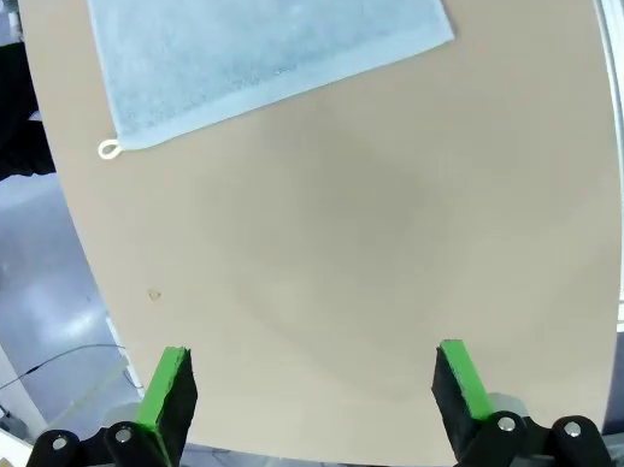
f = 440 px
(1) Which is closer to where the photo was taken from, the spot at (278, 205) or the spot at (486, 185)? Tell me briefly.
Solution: It looks like the spot at (486, 185) is nearer.
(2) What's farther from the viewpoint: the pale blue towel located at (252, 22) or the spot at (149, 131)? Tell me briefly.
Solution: I'd go with the spot at (149, 131).
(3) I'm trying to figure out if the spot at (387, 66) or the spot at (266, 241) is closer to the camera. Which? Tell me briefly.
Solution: the spot at (387, 66)
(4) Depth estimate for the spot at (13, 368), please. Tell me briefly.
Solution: Close to 257.9 cm.
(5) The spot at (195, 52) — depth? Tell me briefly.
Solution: Roughly 36.7 cm.
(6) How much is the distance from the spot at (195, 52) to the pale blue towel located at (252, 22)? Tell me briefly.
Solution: Roughly 6.3 cm.
